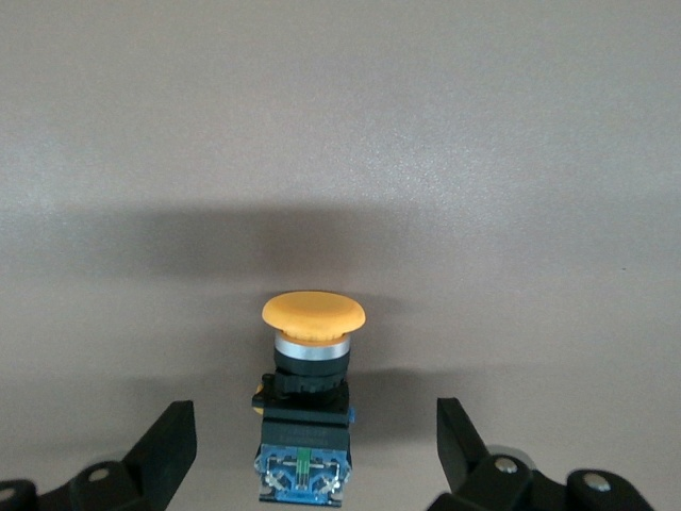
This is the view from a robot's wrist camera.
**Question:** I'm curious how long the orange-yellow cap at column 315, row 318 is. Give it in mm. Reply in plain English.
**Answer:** Roughly 39 mm.

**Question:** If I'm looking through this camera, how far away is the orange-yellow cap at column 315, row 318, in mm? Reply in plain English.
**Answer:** About 157 mm from the camera.

